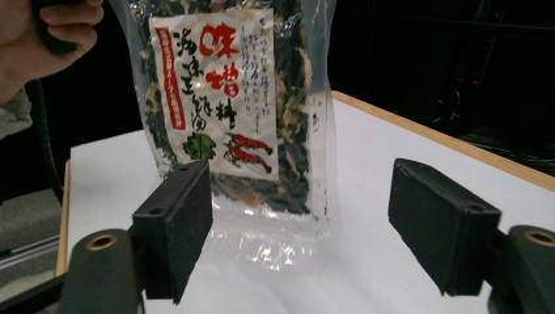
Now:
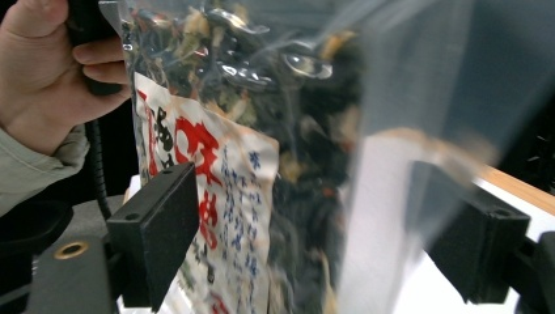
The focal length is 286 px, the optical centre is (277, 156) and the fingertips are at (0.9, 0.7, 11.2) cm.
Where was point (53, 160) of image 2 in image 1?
[8, 112]
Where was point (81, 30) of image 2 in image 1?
out of view
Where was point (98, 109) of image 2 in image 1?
[55, 65]
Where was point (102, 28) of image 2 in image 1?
out of view
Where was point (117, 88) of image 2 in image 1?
[73, 47]
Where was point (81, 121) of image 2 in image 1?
[39, 75]
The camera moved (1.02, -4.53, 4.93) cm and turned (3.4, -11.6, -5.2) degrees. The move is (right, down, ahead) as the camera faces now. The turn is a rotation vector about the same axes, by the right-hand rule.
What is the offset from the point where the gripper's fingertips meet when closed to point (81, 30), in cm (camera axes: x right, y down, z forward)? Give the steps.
Same point in image 1: out of view, so can't triangulate
Depth ≈ 19.7 cm
Right of the camera ≈ -13.6 cm
Down from the camera ≈ -8.8 cm
Offset = (right, down, depth) − fingertips = (-13.6, -8.8, 19.7) − (0.9, 0.7, 11.2) = (-14.5, -9.5, 8.5) cm
Between the fingers? no
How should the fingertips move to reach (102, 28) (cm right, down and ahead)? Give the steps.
Same point in image 1: out of view, so can't triangulate
Depth ≈ 20.2 cm
Right of the camera ≈ -12.5 cm
Down from the camera ≈ -9.2 cm
Offset = (right, down, depth) − fingertips = (-12.5, -9.2, 20.2) − (0.9, 0.7, 11.2) = (-13.4, -9.9, 9.0) cm
Between the fingers? no
